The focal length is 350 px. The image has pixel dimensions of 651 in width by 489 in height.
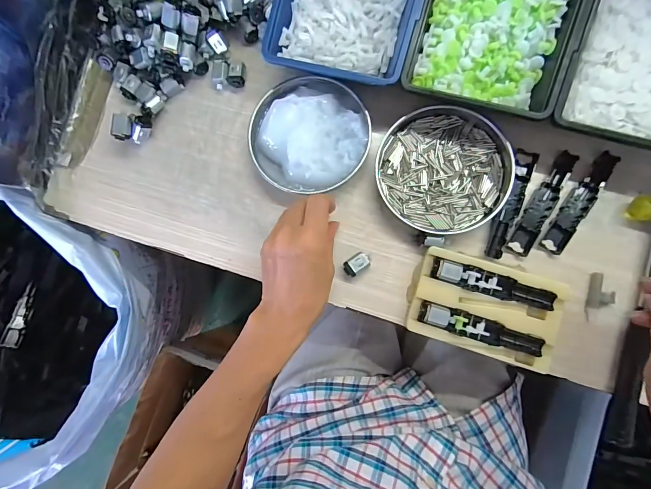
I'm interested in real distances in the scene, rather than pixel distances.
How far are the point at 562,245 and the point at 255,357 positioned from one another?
0.328 m

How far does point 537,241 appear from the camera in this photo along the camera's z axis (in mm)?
367

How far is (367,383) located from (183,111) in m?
0.412

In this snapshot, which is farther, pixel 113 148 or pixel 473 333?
pixel 113 148

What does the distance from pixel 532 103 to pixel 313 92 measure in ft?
0.742

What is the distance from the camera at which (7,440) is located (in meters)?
0.514

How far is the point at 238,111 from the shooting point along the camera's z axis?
1.357ft

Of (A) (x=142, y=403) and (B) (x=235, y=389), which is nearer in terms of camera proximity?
(B) (x=235, y=389)

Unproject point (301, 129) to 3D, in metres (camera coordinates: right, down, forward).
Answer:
(-0.026, -0.124, 0.374)

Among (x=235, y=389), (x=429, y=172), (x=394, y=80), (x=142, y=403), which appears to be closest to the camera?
(x=235, y=389)

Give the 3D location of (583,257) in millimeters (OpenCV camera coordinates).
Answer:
(265, 13, 364)

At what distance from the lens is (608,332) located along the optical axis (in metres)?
0.353

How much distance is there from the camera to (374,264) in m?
0.379

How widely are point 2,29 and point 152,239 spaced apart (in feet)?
0.803

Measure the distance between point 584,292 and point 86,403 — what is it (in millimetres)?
560

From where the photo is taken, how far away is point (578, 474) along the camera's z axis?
0.418 meters

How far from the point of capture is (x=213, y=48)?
40.7 cm

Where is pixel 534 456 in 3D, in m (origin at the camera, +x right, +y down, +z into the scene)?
(0.310, 0.315, 0.521)

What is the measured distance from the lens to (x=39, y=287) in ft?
1.785

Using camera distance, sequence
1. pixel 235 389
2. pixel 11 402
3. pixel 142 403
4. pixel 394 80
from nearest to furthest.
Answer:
pixel 235 389 < pixel 394 80 < pixel 11 402 < pixel 142 403

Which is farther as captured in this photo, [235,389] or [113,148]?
[113,148]

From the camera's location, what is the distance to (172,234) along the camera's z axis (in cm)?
39.6

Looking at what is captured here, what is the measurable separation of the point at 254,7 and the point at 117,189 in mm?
263
